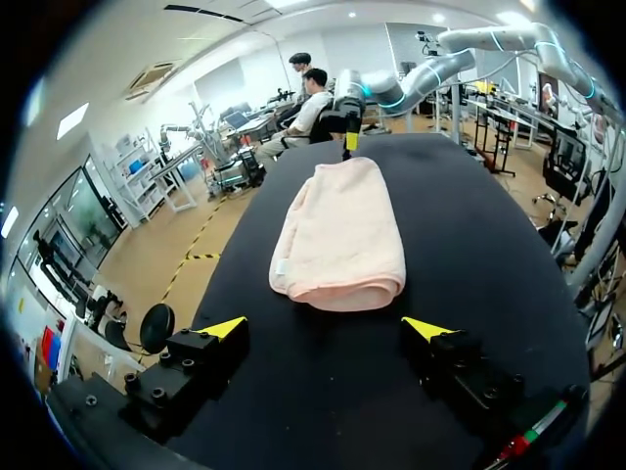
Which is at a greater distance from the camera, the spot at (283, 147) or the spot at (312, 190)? spot at (283, 147)
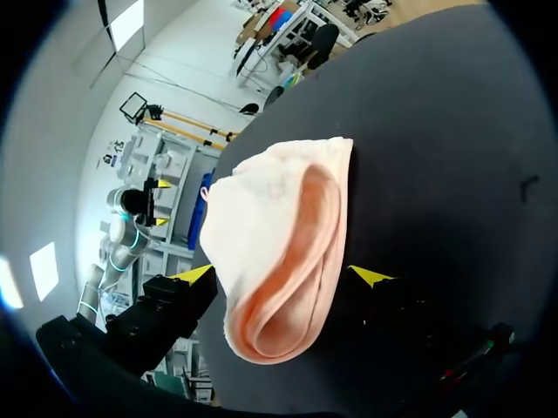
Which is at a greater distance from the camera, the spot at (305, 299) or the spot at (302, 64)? spot at (302, 64)
